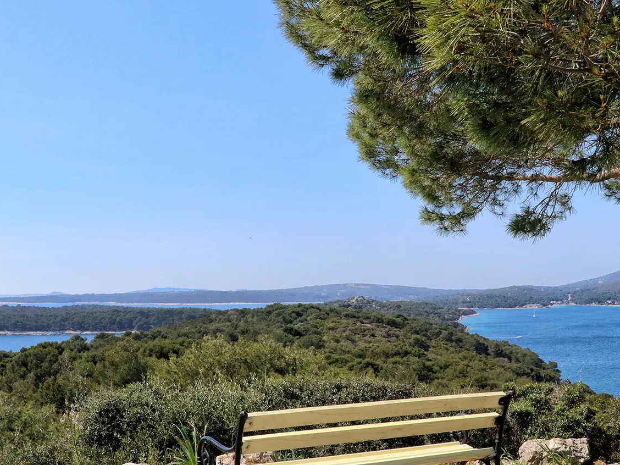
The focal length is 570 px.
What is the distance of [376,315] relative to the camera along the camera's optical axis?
33.4 meters

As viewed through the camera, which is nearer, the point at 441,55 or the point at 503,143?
the point at 441,55

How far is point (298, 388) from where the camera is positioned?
7.73 m

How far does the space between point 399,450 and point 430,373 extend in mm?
16317

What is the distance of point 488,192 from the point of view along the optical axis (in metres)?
5.61

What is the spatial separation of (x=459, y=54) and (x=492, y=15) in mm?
251

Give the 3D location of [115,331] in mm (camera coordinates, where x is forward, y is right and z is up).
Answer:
(36078, -11871, -6188)

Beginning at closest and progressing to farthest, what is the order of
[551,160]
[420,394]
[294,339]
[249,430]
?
[249,430]
[551,160]
[420,394]
[294,339]

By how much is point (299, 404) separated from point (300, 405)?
0.08 meters

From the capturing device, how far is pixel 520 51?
3.00m

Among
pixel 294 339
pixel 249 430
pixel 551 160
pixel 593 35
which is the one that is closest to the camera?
pixel 593 35

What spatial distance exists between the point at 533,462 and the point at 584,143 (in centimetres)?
312

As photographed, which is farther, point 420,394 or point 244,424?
point 420,394

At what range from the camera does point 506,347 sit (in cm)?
3227

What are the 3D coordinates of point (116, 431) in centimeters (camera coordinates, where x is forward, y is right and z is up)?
(633, -210, -219)

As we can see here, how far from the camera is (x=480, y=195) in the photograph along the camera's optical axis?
18.6ft

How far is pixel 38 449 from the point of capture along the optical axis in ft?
21.5

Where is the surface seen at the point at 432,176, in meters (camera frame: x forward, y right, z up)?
(5.51, 1.19, 0.53)

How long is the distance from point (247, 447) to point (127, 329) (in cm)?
4095

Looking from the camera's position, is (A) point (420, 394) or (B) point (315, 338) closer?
(A) point (420, 394)

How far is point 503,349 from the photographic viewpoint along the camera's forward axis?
31583mm

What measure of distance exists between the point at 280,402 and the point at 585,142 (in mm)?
5319

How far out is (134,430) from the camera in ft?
20.5
